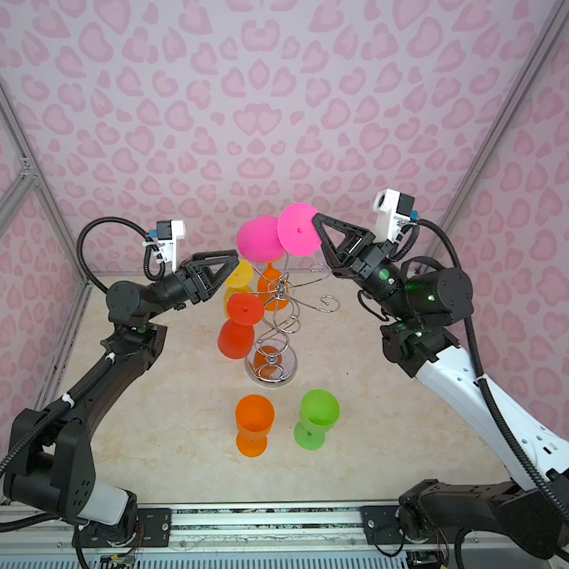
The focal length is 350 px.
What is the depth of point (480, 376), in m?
0.462
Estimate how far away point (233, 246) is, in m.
1.184
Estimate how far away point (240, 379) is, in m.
0.977
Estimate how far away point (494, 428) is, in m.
0.443
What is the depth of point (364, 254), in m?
0.521
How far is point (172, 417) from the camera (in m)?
0.908
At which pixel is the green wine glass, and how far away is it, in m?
(319, 410), 0.798 m
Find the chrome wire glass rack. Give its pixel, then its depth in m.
(272, 362), 0.986 m
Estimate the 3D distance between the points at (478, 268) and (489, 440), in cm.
70.1
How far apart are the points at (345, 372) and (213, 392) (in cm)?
36.8
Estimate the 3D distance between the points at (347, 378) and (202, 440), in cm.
42.6
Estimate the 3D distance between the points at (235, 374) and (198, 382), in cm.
10.4
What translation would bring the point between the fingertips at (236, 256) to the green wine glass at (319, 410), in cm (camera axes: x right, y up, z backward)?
18.8, -32.3, -17.6
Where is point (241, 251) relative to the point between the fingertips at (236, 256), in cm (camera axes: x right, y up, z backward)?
1.0, 1.5, -3.2
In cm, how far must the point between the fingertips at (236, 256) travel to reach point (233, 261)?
3.8
